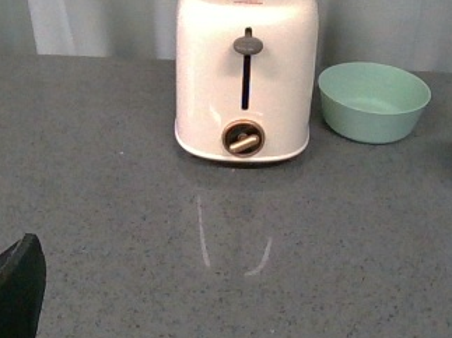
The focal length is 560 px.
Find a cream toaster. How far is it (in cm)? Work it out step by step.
Position in the image: (245, 42)
Edge pixels: (176, 54), (315, 56)
Span in the image = √((315 - 176)² + (56 - 54)²) = 139 px
True span ≈ 12.5 cm
Distance from the camera = focal length × true span / span in the image = 560 × 12.5 / 139 = 50.4 cm
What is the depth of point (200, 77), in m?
0.503
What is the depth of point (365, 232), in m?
0.477
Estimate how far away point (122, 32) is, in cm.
78.7
